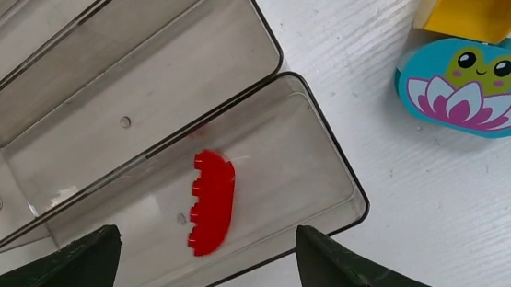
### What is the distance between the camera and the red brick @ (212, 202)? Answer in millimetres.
220

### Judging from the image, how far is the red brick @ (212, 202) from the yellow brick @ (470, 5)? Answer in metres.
0.154

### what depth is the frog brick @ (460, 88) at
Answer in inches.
6.5

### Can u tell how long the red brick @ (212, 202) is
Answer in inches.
2.6

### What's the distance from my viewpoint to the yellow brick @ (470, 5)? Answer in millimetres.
146

